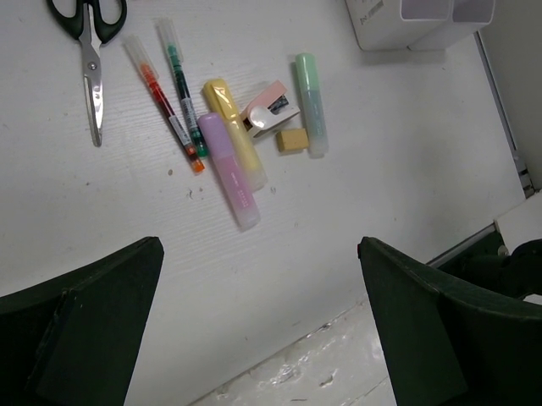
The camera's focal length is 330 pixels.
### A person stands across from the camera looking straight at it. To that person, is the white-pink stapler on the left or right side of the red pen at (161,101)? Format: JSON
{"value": "left"}

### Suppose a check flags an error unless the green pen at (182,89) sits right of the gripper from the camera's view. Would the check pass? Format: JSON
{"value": "no"}

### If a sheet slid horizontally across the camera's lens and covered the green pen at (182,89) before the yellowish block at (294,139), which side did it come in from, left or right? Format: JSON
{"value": "left"}

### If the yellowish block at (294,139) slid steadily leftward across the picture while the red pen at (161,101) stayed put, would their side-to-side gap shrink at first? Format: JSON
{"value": "yes"}

